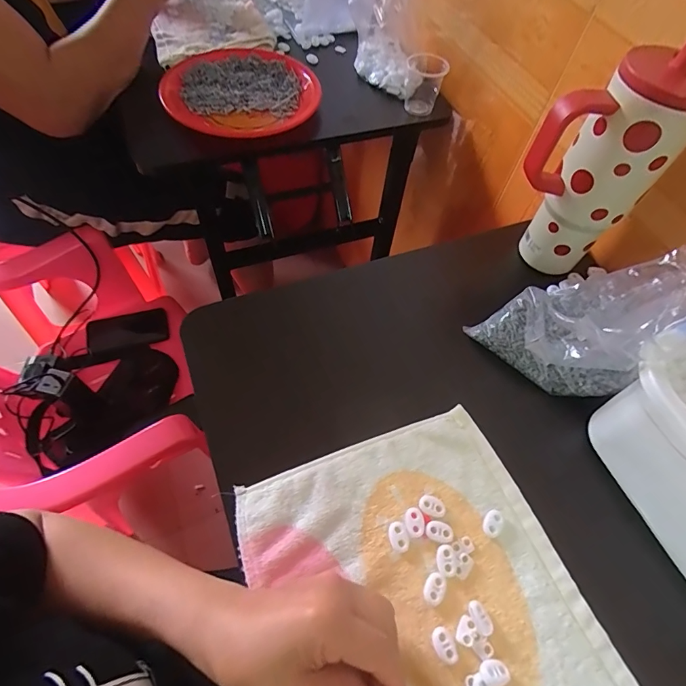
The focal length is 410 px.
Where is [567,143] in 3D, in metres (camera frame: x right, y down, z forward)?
(0.224, -0.199, 0.412)

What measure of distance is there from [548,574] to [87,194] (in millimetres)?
803

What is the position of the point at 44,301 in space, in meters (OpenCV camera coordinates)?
(-0.981, -0.137, 1.357)

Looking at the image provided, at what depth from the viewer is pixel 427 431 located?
1.246 ft

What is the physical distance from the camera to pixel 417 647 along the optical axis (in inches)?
11.60

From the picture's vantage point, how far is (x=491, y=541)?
0.336 meters

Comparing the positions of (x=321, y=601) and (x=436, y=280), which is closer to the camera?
(x=321, y=601)

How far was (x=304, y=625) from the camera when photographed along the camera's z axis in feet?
0.779

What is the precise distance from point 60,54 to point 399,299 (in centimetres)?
58.9

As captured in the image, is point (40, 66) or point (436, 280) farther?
point (40, 66)

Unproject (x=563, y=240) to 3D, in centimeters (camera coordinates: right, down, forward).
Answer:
(24.8, -11.5, 46.5)

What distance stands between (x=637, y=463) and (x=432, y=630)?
0.684 feet

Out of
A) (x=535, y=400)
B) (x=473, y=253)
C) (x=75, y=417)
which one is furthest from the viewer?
(x=75, y=417)

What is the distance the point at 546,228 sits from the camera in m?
0.472

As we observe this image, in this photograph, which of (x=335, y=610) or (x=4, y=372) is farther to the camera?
(x=4, y=372)

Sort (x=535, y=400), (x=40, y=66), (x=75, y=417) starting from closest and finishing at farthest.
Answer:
(x=535, y=400), (x=40, y=66), (x=75, y=417)

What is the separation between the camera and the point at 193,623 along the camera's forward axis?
269mm

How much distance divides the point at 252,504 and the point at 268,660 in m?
0.117

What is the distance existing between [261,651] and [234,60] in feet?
2.654

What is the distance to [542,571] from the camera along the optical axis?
32.9 cm

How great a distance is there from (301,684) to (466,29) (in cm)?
84.1

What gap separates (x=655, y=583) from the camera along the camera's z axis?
1.269 ft

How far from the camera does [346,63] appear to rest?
2.455 feet
